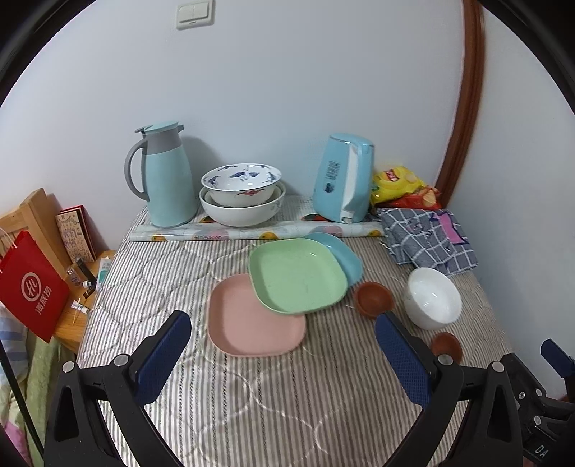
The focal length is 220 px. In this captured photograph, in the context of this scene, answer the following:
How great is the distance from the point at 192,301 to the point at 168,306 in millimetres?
46

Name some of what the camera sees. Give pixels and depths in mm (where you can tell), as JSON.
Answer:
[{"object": "folded checked cloth", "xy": [427, 236], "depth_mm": 456}, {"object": "green square plate", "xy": [298, 274], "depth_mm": 365}, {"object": "pale blue thermos jug", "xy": [166, 179], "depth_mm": 413}, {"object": "blue square plate", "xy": [337, 251]}, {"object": "bench", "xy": [215, 412], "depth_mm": 224}, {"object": "empty white bowl", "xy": [433, 298], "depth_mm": 351}]

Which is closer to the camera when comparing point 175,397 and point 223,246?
point 175,397

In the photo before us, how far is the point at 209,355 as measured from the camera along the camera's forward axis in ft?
0.941

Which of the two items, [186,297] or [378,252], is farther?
[378,252]

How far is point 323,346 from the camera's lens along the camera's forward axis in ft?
1.021

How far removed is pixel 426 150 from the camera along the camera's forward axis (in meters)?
0.564

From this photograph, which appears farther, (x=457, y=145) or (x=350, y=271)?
(x=457, y=145)

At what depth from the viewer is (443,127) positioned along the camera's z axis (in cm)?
50.3

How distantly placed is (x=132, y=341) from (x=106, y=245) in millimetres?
592

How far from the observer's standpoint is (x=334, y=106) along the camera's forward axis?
1.549 feet

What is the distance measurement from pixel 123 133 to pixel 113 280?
0.397m

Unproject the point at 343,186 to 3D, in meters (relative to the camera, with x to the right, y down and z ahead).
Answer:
(0.132, -0.139, 0.464)

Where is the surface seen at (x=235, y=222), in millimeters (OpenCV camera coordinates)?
(-100, -57, 442)

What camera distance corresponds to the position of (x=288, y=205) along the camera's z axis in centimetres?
58.0

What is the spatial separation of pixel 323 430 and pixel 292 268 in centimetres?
26.2

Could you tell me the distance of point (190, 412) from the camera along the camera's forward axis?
219mm

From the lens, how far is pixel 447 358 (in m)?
0.062
